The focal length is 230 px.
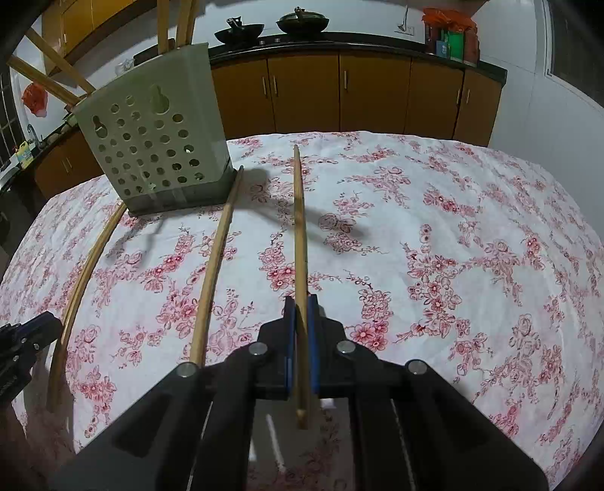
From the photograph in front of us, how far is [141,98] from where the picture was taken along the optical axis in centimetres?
11.6

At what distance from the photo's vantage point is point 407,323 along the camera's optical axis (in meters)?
0.12

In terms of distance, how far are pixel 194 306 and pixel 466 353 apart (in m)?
0.17

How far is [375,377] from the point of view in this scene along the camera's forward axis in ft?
0.20

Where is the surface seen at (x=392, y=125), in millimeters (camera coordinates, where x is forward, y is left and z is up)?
(1206, -566, 738)

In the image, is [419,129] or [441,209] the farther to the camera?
[419,129]

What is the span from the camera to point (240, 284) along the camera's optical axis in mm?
146

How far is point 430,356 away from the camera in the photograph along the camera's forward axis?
0.342 feet

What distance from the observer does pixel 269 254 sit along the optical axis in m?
0.16

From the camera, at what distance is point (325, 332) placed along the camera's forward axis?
0.289 feet

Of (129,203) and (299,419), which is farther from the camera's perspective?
(129,203)

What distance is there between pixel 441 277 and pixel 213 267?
159 millimetres

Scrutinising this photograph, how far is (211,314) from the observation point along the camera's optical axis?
13.3 centimetres

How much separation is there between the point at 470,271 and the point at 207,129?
22.8 cm

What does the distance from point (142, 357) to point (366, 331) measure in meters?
0.14

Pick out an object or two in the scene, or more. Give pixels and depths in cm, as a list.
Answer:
- holder (154, 136): 14.5 cm
- bench (472, 234): 16.2 cm

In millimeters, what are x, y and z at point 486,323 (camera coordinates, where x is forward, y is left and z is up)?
(109, -122, -51)
